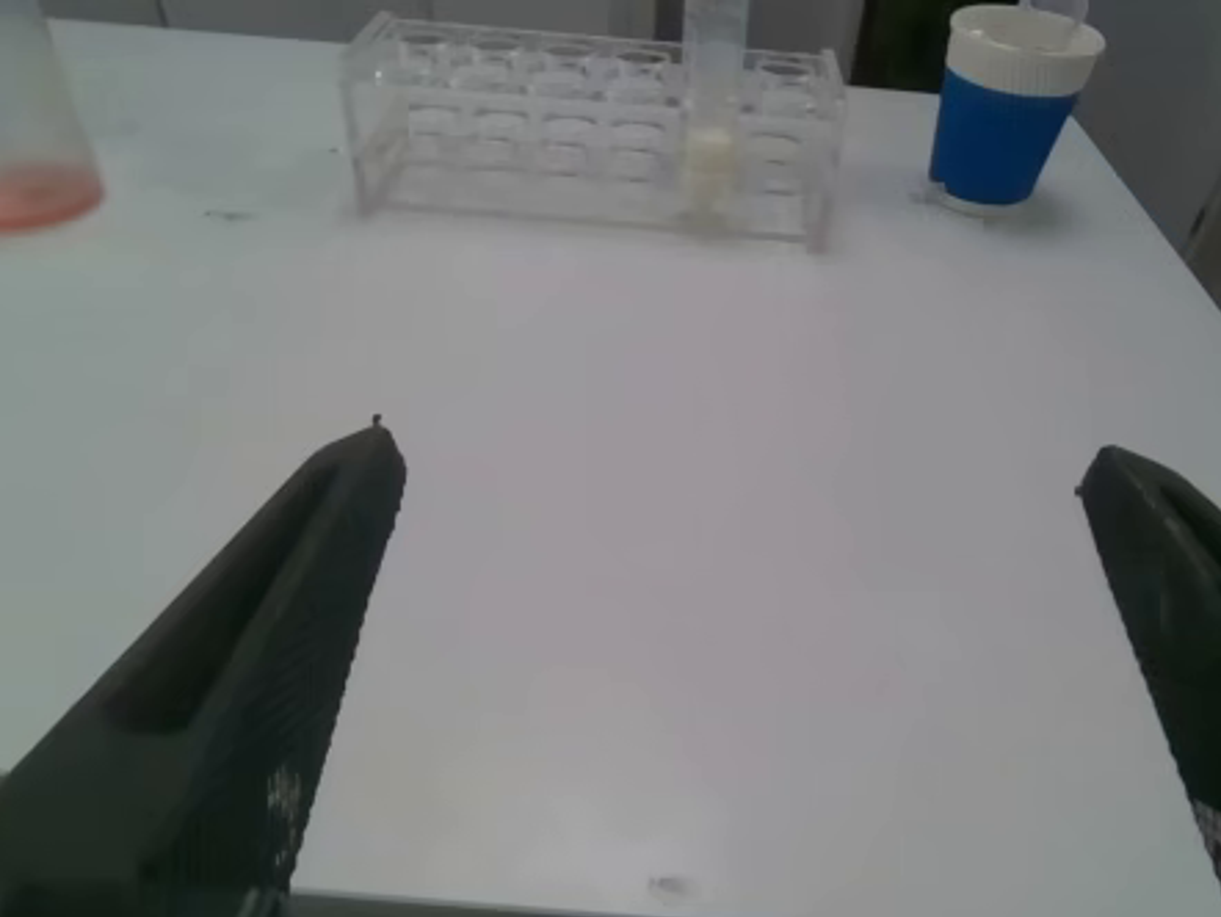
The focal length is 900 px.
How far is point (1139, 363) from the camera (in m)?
0.400
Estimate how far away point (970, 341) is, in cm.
40.4
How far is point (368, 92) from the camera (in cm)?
43.7
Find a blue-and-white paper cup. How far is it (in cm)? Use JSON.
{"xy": [1015, 73], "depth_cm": 43.8}
